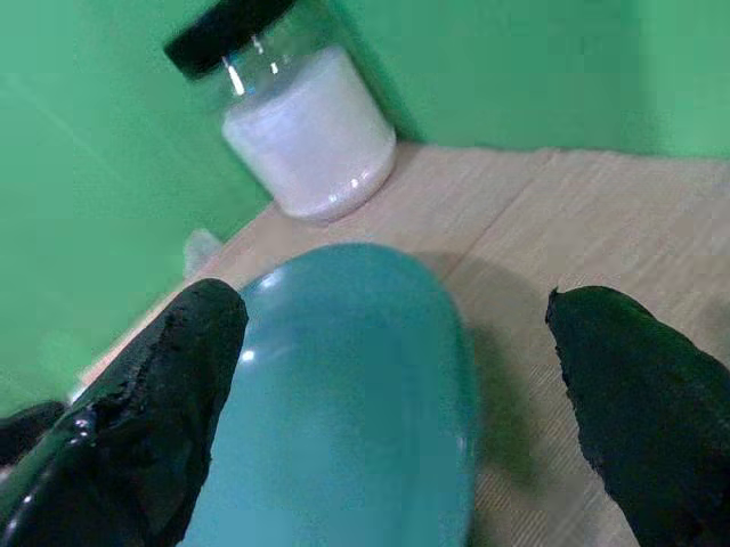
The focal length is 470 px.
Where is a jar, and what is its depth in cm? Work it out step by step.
Pixel: (305, 124)
Edge pixels: (229, 145), (352, 61)
Size in the image = √((352 - 229)² + (145 - 61)²) = 149 px
Physical size ≈ 9.7 cm
Depth = focal length · physical size / size in the image = 470 · 9.7 / 149 = 30.6 cm
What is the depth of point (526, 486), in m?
0.143
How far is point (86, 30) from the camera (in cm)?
31.9
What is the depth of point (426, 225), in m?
0.269
